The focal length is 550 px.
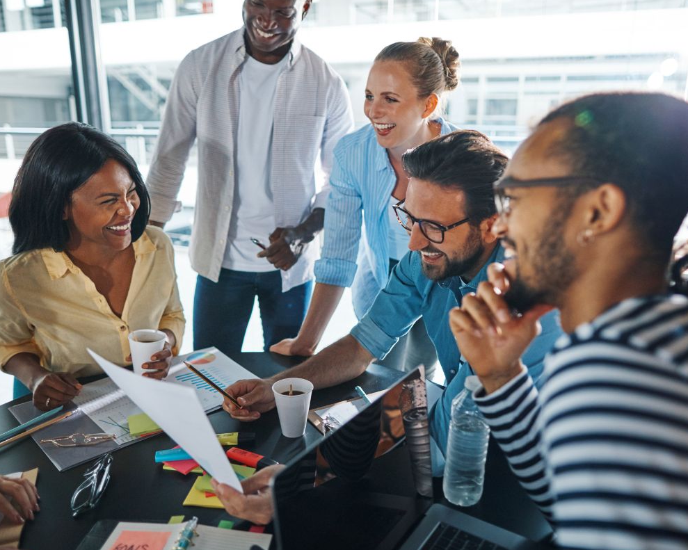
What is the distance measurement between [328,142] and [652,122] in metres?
1.67

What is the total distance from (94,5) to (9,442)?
10.5 feet

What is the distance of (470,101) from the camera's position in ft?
13.3

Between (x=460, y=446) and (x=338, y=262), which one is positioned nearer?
(x=460, y=446)

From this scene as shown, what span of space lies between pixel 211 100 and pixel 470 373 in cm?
149

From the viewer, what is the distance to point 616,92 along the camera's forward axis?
75 cm

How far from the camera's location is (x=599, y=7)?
3217 millimetres

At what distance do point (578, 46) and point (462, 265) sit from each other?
8.47 feet

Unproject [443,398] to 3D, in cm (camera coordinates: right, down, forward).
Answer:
(22, 27, 120)

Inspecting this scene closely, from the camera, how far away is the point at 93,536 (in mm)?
892

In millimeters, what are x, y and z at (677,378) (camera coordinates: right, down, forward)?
(335, 104, 558)

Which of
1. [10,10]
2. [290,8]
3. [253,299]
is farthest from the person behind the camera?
[10,10]

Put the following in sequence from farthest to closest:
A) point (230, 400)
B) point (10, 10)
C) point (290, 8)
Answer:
point (10, 10), point (290, 8), point (230, 400)

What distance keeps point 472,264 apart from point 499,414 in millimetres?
564

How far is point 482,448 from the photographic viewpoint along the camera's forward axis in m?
1.01

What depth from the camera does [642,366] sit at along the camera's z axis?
0.56 m

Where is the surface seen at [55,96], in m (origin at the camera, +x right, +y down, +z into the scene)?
(-1.95, -1.20, 3.75)

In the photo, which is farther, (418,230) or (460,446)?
(418,230)

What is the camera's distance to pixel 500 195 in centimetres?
86

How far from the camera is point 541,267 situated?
30.2 inches

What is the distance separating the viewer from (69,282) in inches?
60.8

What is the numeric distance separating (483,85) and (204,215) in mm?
2581

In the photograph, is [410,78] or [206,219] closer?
[410,78]
